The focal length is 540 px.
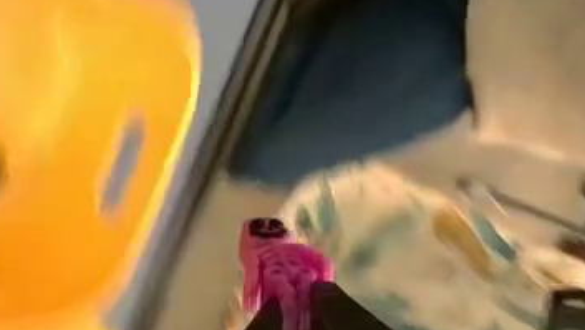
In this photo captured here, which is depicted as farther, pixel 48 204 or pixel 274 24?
pixel 274 24

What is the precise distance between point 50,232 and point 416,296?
1.820 meters

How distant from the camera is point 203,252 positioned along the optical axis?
11.52 inches

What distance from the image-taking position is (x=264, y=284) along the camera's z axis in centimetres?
10.7

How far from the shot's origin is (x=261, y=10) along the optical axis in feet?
0.838

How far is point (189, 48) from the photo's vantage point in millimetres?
156

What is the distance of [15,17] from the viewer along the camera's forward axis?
16.4 centimetres

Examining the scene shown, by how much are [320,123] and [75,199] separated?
1.346 ft

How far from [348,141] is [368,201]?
1.518 meters

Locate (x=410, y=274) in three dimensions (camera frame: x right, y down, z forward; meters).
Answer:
(0.403, 0.384, 1.912)

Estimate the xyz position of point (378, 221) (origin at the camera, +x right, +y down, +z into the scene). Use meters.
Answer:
(0.312, 0.213, 2.044)

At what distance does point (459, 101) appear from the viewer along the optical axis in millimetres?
726

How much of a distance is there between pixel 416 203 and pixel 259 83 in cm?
182.0

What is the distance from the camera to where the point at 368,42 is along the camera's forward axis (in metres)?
0.602

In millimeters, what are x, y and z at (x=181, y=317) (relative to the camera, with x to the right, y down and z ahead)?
(-65, 89, 301)

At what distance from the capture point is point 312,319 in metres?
0.091

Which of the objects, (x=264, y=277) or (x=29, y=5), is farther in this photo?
(x=29, y=5)

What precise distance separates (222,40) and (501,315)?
68.81 inches

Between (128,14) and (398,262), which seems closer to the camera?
(128,14)

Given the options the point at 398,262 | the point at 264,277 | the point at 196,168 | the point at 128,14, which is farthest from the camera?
the point at 398,262

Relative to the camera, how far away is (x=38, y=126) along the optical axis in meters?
0.180

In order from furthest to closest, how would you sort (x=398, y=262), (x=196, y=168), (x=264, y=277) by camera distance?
(x=398, y=262) > (x=196, y=168) > (x=264, y=277)

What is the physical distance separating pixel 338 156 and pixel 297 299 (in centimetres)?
50.3
